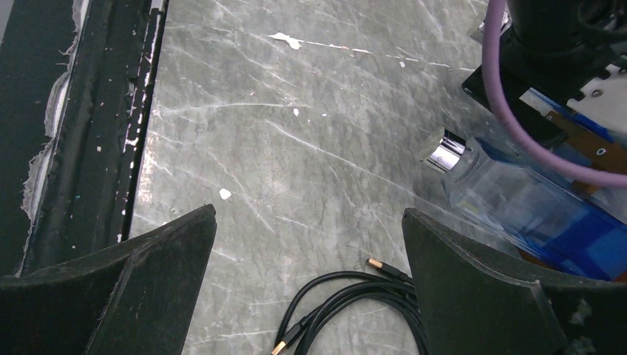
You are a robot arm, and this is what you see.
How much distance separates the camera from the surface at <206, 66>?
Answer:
approximately 31.2 cm
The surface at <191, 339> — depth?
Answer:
approximately 25.1 cm
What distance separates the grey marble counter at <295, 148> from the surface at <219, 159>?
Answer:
approximately 7.2 cm
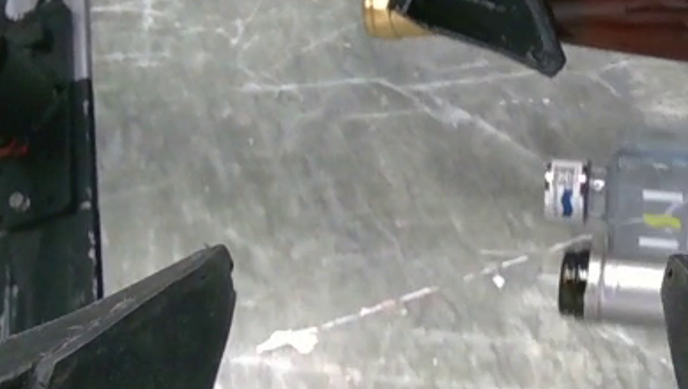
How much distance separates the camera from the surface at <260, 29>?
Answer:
approximately 60.5 cm
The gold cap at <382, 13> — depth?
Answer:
approximately 38.7 cm
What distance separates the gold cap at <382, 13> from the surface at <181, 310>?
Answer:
approximately 28.3 cm
